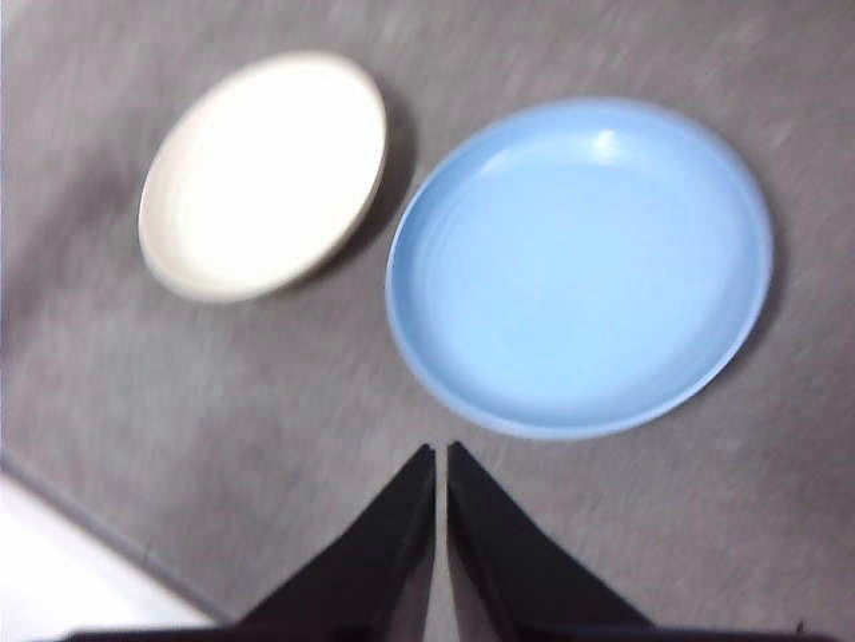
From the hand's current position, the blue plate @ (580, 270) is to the right.
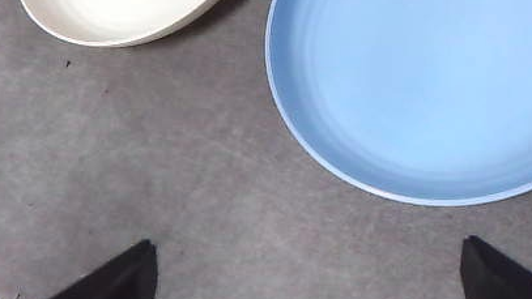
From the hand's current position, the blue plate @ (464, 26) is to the right.
